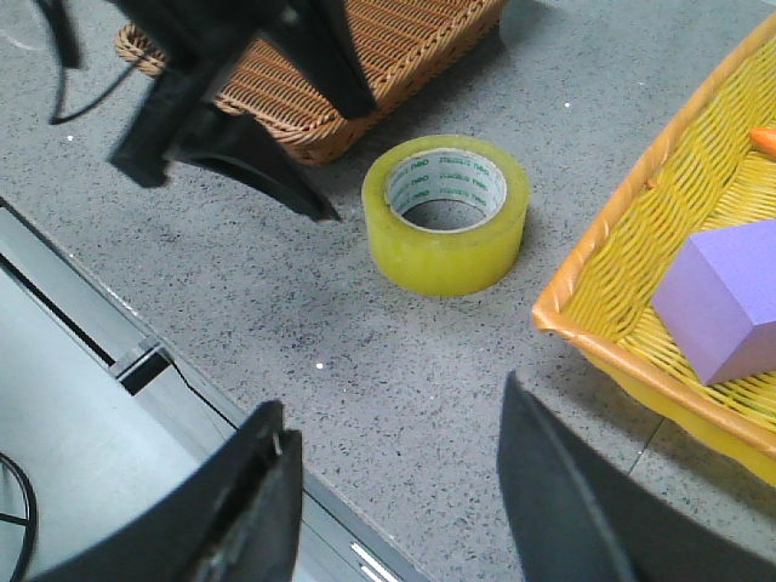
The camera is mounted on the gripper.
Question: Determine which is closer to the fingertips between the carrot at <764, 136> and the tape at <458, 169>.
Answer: If you compare the carrot at <764, 136> and the tape at <458, 169>, the one nearest the gripper jaws is the tape.

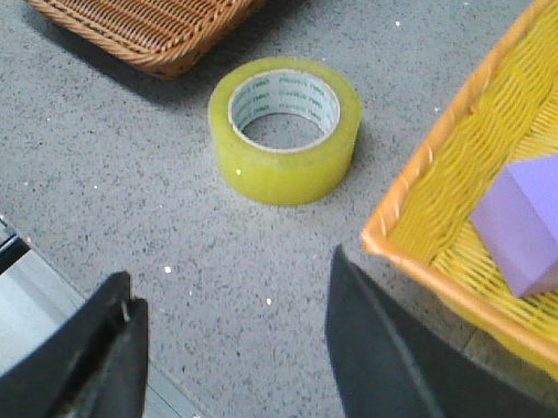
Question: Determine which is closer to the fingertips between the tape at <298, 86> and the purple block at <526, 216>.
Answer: If you compare the tape at <298, 86> and the purple block at <526, 216>, the one nearest the gripper jaws is the purple block.

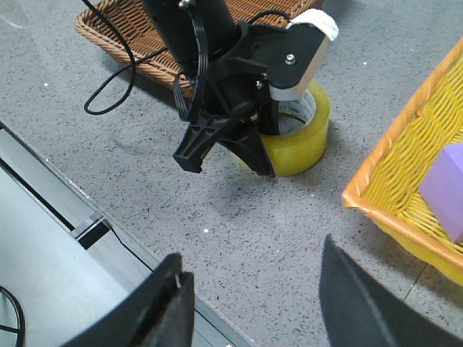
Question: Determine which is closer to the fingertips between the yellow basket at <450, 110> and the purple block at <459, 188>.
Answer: If you compare the yellow basket at <450, 110> and the purple block at <459, 188>, the one nearest the gripper jaws is the purple block.

